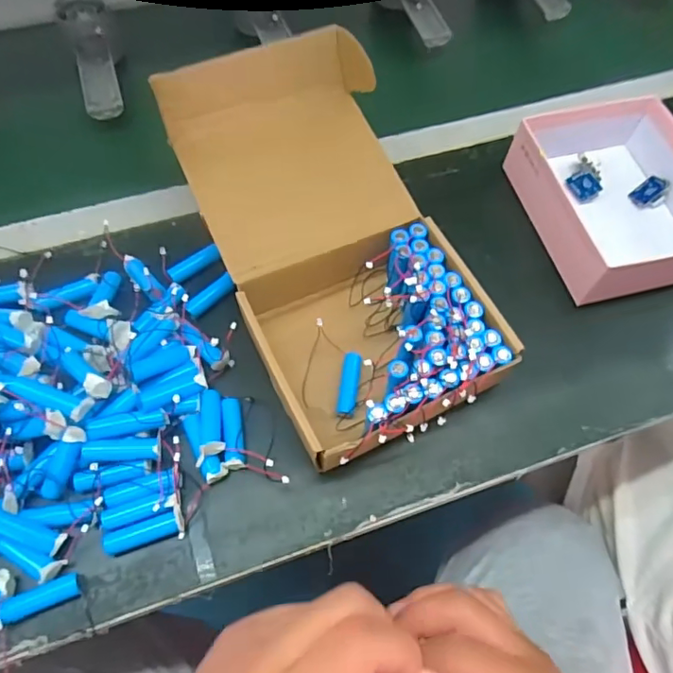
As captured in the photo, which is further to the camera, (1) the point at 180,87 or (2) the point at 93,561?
(1) the point at 180,87

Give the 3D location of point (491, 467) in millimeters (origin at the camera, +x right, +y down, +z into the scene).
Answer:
(113, 95, 399)

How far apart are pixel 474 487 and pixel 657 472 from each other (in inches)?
12.53

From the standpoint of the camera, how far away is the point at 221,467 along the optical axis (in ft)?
1.26

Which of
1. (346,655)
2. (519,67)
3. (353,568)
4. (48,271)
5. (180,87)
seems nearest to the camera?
(346,655)

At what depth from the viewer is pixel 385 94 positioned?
713 mm

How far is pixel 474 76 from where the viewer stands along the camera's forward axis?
0.70 m

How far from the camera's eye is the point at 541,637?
1.487 feet

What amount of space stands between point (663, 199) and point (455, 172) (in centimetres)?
19.1

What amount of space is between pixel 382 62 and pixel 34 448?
601 millimetres

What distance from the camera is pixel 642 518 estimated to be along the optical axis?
0.58 meters

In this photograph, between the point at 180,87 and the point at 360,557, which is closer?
the point at 180,87

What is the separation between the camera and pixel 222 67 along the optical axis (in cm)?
43.1

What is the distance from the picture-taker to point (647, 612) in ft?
1.82

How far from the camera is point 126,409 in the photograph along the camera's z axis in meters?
0.39

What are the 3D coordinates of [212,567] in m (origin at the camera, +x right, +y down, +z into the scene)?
(-0.083, 0.154, 0.365)

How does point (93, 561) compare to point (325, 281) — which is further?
point (325, 281)

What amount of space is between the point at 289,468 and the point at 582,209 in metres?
0.36

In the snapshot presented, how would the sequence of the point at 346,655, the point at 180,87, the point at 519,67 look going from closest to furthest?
1. the point at 346,655
2. the point at 180,87
3. the point at 519,67

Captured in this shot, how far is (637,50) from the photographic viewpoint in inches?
25.44

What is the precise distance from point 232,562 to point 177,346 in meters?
0.16

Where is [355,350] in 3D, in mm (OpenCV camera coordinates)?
(15, 11, 436)

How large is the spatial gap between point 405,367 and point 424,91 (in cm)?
48.0
